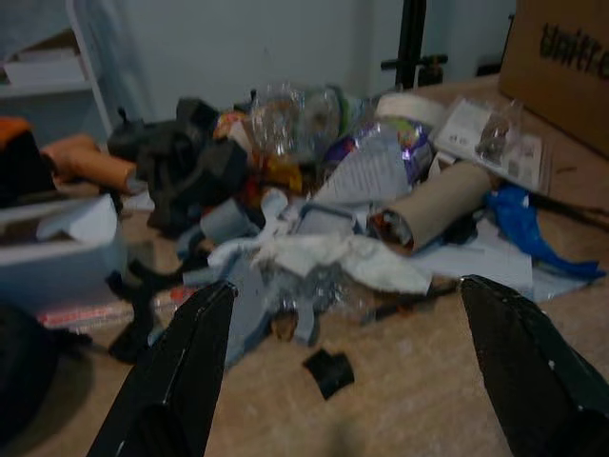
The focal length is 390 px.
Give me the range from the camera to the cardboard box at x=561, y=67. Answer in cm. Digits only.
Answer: 46.0
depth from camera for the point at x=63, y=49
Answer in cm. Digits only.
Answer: 107.3
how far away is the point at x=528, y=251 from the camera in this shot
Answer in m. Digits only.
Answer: 0.261
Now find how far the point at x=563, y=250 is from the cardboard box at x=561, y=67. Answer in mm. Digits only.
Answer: 291
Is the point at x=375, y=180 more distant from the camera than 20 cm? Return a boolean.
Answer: true
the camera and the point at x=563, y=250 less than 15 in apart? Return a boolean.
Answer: true
